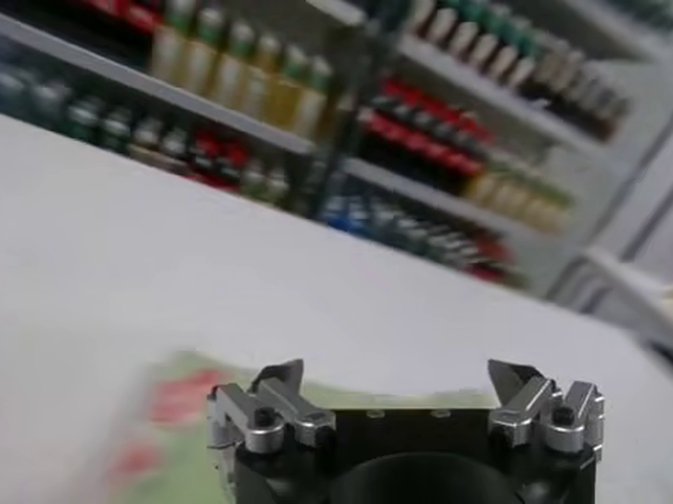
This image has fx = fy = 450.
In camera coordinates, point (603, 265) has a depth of 136.1 centimeters.
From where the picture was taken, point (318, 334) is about 40.7 centimeters away.
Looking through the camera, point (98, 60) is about 107.7 centimeters away.
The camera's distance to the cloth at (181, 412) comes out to 28.2 centimeters.
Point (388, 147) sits 134.0 centimeters from the camera.
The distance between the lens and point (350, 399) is 35.2 centimeters.
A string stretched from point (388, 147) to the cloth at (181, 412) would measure 116.2 centimeters.
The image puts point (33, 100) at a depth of 111.2 centimeters.
